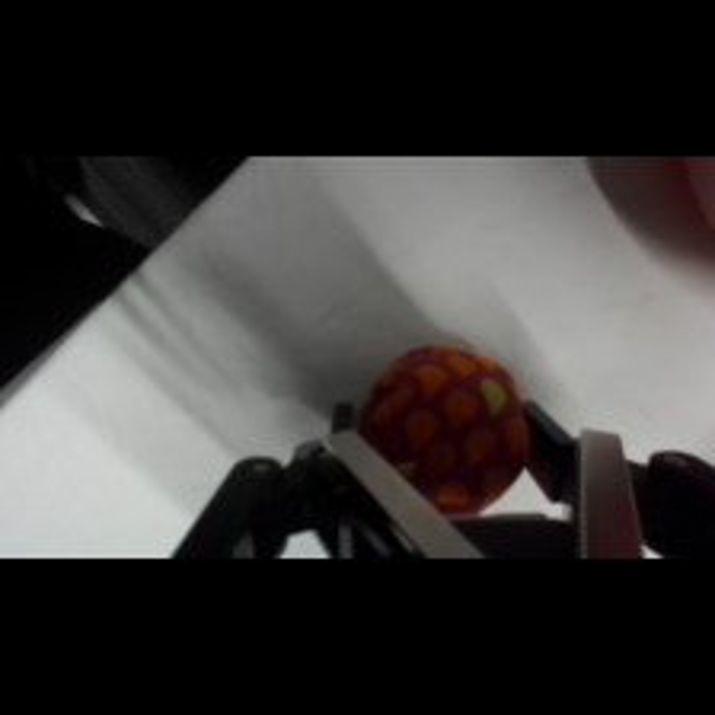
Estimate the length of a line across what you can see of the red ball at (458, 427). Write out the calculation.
Physical span ≈ 5.5 cm
Edge pixels: (393, 365), (513, 479)
Span in the image = sqrt((513 - 393)^2 + (479 - 365)^2) = 166 px
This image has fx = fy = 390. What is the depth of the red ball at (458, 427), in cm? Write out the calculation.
Distance from the camera = focal length * physical span / span in the image = 390 * 5.5 / 166 = 12.9 cm
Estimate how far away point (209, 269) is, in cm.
15.6
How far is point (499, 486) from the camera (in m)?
0.127
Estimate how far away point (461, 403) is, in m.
0.127
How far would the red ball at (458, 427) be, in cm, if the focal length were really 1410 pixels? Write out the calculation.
Distance from the camera = focal length * physical span / span in the image = 1410 * 5.5 / 166 = 46.7 cm
